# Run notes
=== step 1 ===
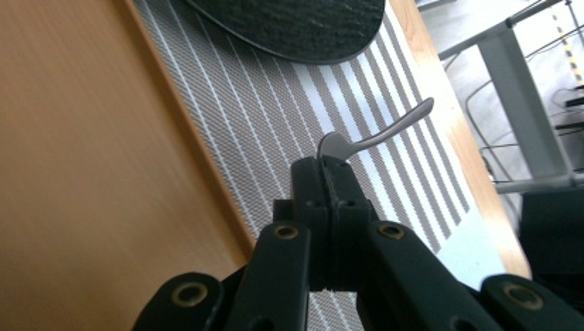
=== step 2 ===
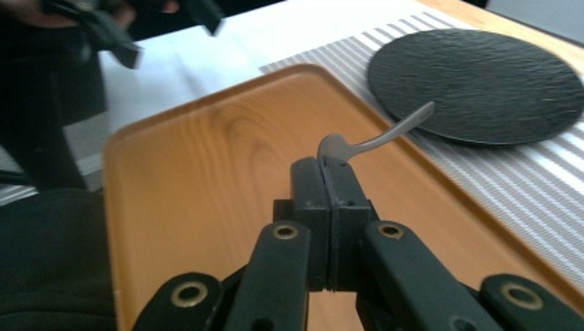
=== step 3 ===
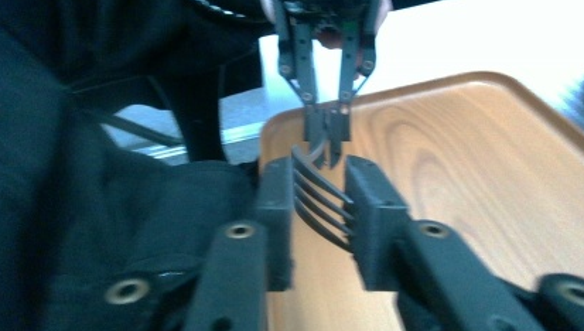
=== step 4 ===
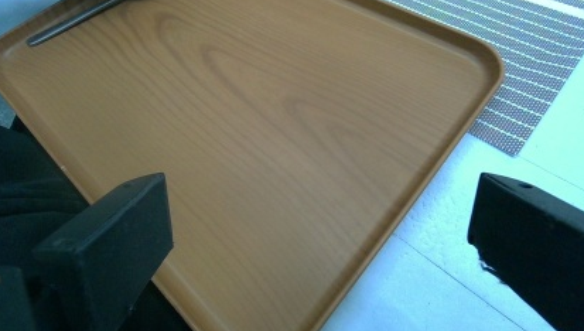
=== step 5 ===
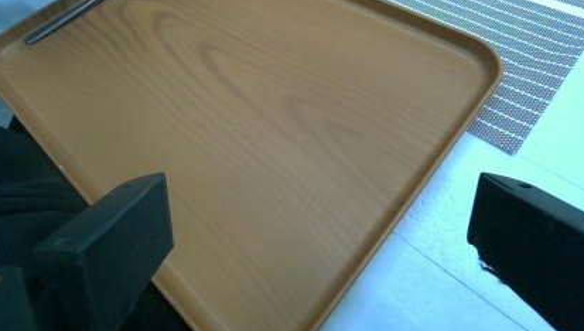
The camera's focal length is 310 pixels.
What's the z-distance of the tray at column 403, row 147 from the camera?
0.201 m
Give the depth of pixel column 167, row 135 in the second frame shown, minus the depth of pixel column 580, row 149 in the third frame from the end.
0.090 m
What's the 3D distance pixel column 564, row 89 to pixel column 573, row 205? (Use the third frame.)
0.151 m
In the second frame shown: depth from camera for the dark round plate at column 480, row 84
0.331 m
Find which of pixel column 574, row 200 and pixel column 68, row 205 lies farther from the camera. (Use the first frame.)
pixel column 574, row 200
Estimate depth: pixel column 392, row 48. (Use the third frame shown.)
0.414 m
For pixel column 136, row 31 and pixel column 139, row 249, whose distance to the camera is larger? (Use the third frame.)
pixel column 136, row 31
